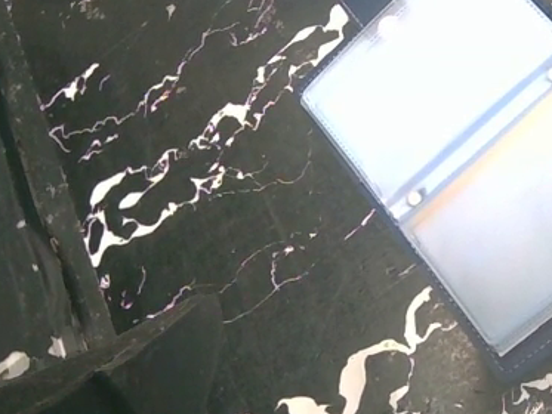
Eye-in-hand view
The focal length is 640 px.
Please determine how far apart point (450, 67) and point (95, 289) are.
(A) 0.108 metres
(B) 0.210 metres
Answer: (B) 0.210 metres
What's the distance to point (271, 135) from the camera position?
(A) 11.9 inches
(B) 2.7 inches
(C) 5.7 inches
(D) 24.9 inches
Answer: (A) 11.9 inches
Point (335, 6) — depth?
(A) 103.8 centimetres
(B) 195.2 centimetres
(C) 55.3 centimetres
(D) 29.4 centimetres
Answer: (D) 29.4 centimetres
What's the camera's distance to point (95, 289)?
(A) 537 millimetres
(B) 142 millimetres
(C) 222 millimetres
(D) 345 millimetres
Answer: (D) 345 millimetres
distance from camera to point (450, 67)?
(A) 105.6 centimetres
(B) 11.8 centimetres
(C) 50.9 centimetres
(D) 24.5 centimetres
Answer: (D) 24.5 centimetres
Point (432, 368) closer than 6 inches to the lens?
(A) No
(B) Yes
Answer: (A) No
